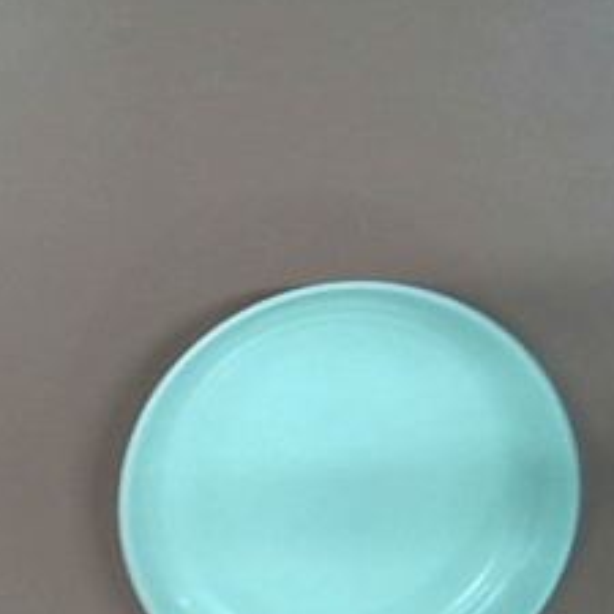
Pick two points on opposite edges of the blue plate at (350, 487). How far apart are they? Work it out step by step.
Actual size ≈ 19.7 cm
Opposite edges: (121, 498), (577, 498)
Size in the image = 577 - 121 = 456 px
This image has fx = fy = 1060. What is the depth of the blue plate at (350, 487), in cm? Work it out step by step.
Distance = focal length * actual size / size in the image = 1060 * 19.7 / 456 = 45.8 cm
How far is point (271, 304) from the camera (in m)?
0.430
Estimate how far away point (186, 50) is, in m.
0.430
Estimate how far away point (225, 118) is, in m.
0.437
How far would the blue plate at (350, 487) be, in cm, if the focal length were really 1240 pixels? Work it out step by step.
Distance = focal length * actual size / size in the image = 1240 * 19.7 / 456 = 53.6 cm
